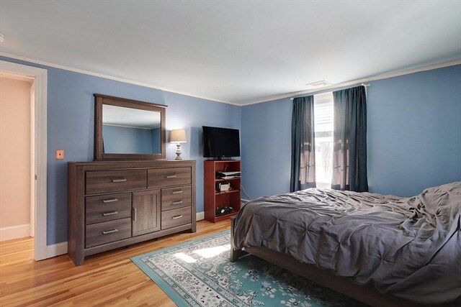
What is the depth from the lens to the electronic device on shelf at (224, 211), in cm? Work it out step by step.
Opposite edges: (215, 212), (233, 209)
Physical size across the line of sight ≈ 35.1 cm
Apparent size = √((233 - 215)² + (212 - 209)²) = 18 px
Focal length ≈ 230 px
Distance from the camera = focal length × physical size / apparent size = 230 × 35.1 / 18 = 448.5 cm
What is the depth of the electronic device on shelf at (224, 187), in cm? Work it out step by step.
Opposite edges: (216, 188), (231, 188)
Physical size across the line of sight ≈ 29.6 cm
Apparent size = 231 - 216 = 15 px
Distance from the camera = focal length × physical size / apparent size = 230 × 29.6 / 15 = 453.9 cm
